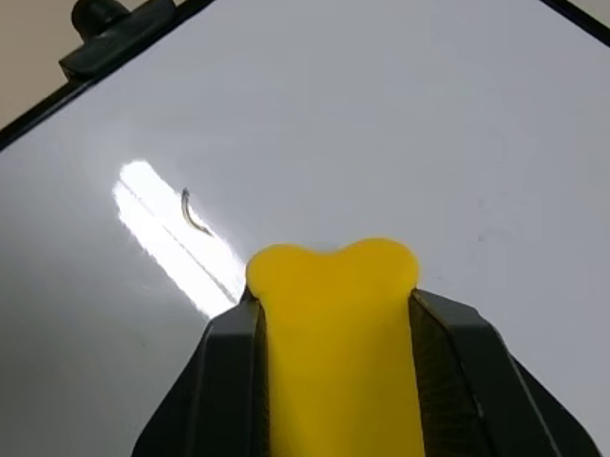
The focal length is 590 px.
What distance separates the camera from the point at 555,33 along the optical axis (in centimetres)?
15.1

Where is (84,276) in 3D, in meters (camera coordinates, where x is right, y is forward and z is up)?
(-0.046, 0.120, -0.010)

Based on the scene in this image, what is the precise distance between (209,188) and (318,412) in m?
0.06

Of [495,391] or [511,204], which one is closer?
[495,391]

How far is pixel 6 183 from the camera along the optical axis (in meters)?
0.13

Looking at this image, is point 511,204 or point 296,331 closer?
point 296,331

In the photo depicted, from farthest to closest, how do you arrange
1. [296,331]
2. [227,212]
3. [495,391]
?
[227,212], [296,331], [495,391]

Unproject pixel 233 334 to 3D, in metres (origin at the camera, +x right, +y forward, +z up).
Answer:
(-0.010, 0.082, -0.015)

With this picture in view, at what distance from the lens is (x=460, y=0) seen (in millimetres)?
155

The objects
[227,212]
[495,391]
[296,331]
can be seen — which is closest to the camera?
[495,391]

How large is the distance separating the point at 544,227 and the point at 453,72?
1.72 inches

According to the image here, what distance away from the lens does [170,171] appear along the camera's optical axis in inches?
5.16

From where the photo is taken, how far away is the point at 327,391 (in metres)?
0.09

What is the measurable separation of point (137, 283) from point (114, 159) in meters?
0.03

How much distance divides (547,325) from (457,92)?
0.06 m

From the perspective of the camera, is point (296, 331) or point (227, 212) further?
point (227, 212)

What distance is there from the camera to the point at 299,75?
0.472 ft

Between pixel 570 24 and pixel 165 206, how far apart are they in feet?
0.36

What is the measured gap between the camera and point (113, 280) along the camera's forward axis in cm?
12.0

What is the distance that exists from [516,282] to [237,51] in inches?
3.31

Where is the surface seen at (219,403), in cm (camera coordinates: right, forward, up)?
(-1.0, 6.7, -2.0)

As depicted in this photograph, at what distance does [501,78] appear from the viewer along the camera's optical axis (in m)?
0.15

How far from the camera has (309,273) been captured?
10.1 centimetres
